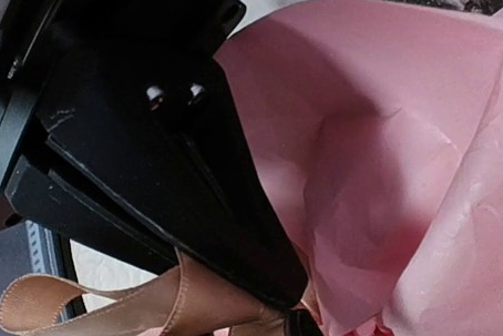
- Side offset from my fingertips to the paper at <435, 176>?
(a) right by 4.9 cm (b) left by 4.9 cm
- a
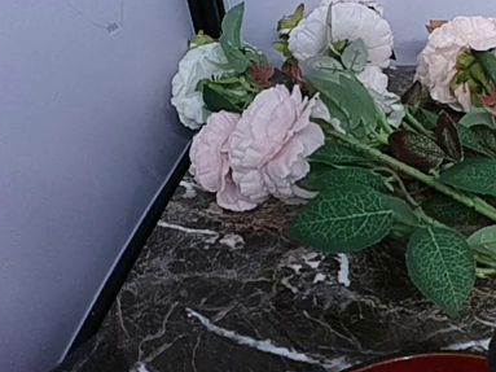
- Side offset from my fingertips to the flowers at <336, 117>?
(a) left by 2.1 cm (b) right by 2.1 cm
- b
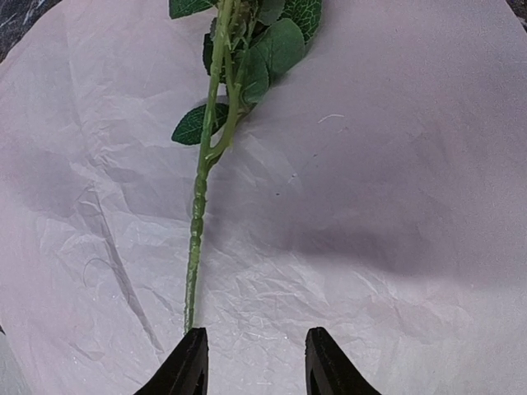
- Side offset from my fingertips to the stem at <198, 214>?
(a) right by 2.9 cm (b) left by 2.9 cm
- b
